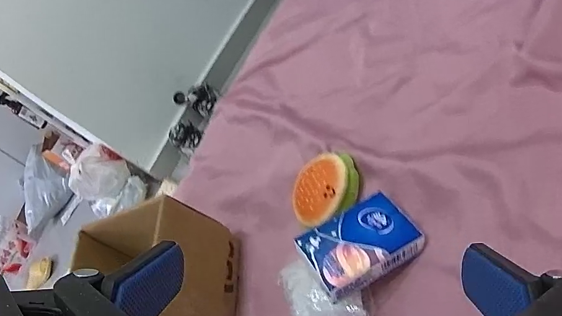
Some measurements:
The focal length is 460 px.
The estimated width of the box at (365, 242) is 7.1 centimeters.
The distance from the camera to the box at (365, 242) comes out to 29.6 centimeters.
